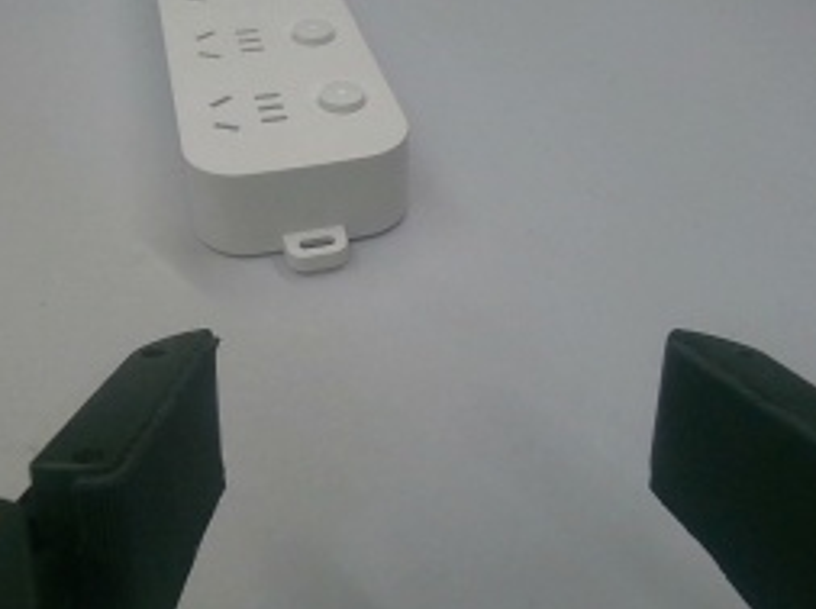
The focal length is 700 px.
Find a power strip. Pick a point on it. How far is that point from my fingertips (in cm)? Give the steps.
Where the fingertips would meet: pixel (415, 372), depth ≈ 11.2 cm
Power strip: pixel (291, 124), depth ≈ 20.7 cm
Ahead = object depth - fingertip depth = 20.7 - 11.2 = 9.5 cm
Right of the fingertips ≈ -2.9 cm
Down from the fingertips ≈ -6.8 cm
Total distance = √(ahead² + right² + down²) = √(9.5² + (-2.9)² + (-6.8)²) = 12.0 cm
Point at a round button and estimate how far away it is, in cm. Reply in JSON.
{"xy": [340, 98], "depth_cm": 21.4}
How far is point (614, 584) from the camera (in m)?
0.155
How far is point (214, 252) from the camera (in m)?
0.216
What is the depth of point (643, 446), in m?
0.177
